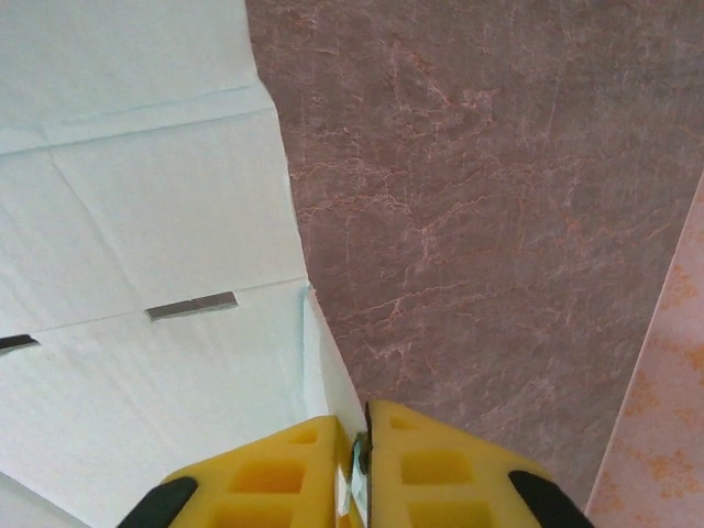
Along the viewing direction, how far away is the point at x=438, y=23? approx. 225 millimeters
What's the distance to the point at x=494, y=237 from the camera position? approx. 288 millimeters
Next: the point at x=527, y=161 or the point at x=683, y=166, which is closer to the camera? the point at x=527, y=161
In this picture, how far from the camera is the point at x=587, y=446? approx. 447 millimeters
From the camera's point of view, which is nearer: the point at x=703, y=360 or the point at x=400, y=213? the point at x=400, y=213
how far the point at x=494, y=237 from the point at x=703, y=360 approx. 401 millimeters
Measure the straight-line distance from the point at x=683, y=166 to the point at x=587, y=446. approx. 296 millimeters
